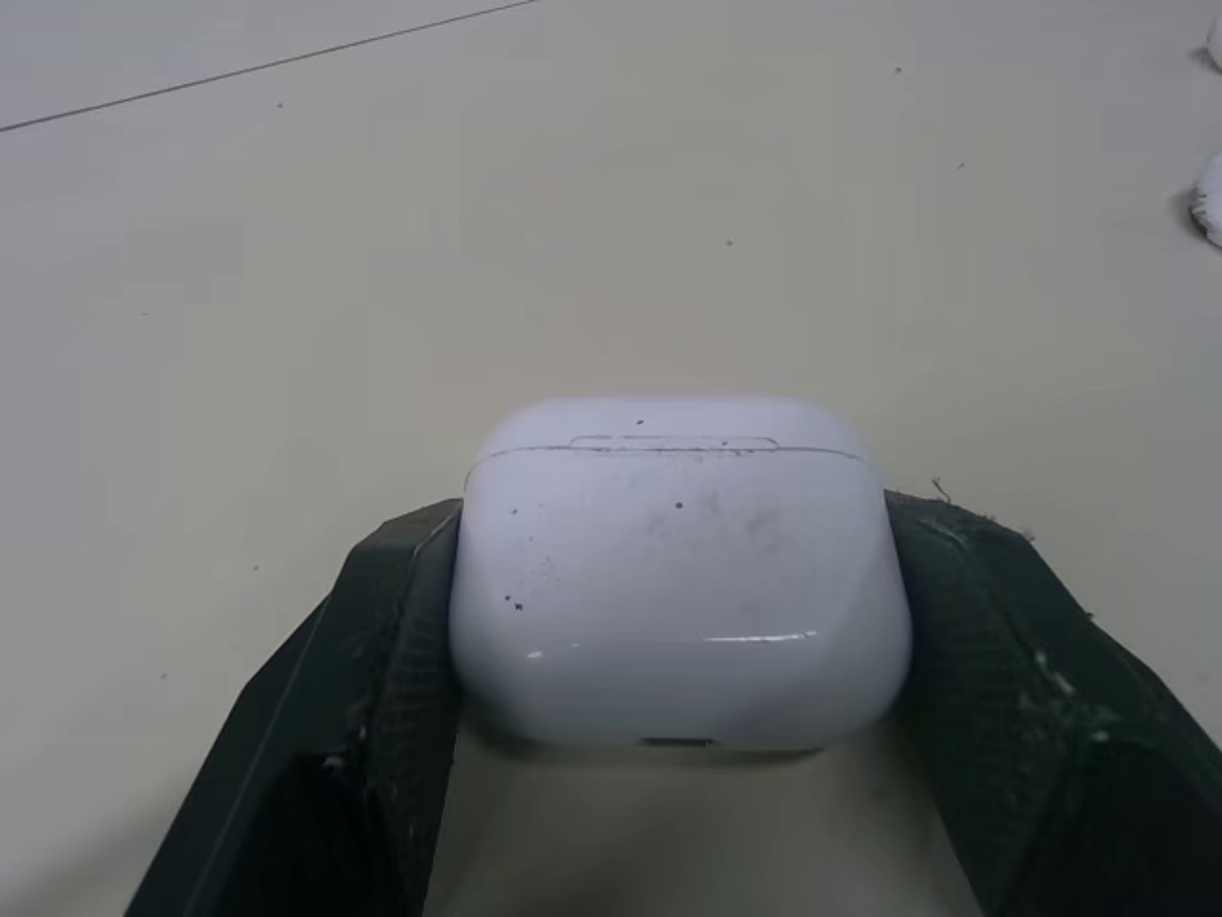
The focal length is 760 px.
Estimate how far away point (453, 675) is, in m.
0.08
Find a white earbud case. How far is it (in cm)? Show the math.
Location: (678, 566)
Edges: (455, 576), (900, 576)
Size in pixels = 900 - 455 = 445 px
Actual size ~ 4.7 cm
Distance = focal length * actual size / size in pixels = 760 * 4.7 / 445 = 8.0 cm
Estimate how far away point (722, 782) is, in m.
0.09
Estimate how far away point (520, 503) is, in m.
0.08
